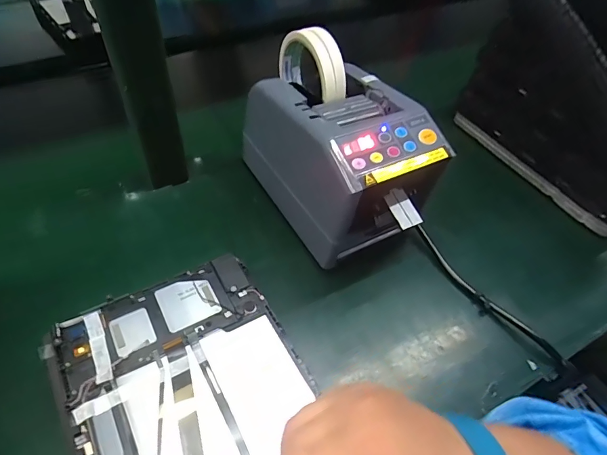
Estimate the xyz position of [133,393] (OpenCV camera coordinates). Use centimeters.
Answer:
(-11.3, 11.0, 25.6)

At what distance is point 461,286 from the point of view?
38.2 cm

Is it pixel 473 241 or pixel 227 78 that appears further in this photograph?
pixel 227 78

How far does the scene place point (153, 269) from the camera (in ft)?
1.24

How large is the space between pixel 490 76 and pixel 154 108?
0.44 metres

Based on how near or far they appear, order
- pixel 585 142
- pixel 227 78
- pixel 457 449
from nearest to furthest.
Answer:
1. pixel 457 449
2. pixel 585 142
3. pixel 227 78

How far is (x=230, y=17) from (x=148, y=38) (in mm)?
1025

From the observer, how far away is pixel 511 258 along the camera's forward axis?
40.0cm

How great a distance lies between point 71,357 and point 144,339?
48 mm

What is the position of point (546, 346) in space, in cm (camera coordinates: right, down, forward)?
(20.9, 10.3, 34.4)

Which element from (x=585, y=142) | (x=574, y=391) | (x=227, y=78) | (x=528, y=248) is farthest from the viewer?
(x=227, y=78)

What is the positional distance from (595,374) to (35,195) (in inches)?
45.41

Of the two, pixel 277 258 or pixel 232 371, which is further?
pixel 277 258

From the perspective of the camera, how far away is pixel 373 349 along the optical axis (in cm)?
33.5

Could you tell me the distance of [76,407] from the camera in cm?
24.5

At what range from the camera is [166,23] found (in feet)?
3.88

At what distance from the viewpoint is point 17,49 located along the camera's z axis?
3.989 feet

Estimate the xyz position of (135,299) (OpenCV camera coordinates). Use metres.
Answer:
(-0.131, 0.056, 0.301)

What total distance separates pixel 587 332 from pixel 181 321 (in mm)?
360

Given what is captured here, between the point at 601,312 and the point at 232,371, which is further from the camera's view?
the point at 601,312

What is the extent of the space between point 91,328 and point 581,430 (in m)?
0.33

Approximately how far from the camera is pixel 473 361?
340 mm

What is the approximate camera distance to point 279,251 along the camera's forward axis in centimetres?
39.9
